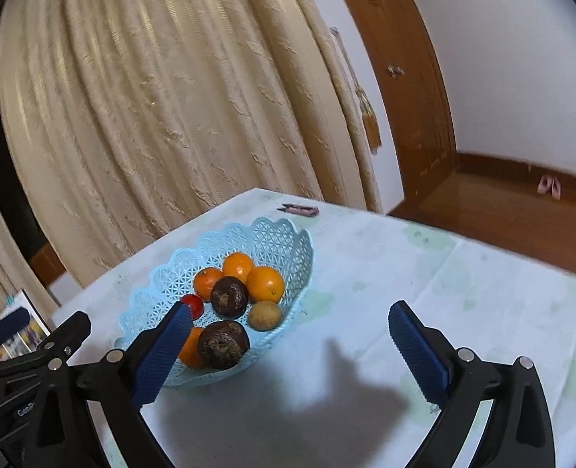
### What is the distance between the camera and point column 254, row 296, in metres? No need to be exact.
0.22m

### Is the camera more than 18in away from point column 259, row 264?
No

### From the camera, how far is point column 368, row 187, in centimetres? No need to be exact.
98cm

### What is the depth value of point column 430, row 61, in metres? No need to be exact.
1.36m

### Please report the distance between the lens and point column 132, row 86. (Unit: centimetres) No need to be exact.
54cm

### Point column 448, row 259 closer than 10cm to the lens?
No

